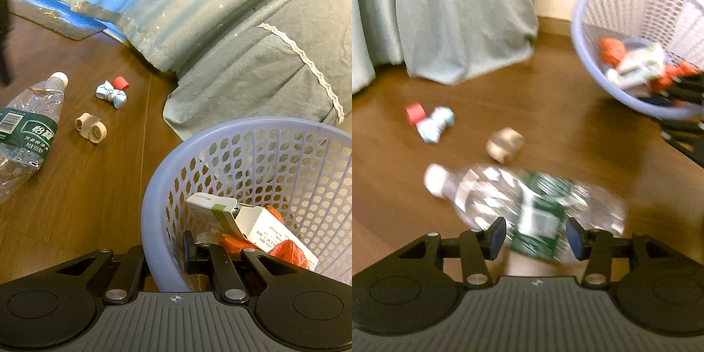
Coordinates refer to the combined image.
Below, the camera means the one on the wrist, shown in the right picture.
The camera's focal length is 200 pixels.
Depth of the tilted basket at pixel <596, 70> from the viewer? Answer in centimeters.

20.7 centimeters

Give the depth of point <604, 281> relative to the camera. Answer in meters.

0.059 meters

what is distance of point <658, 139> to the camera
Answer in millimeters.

308 millimeters

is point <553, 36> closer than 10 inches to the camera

no

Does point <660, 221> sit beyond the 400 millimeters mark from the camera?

no

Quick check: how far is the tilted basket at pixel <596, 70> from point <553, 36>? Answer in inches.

22.9 inches

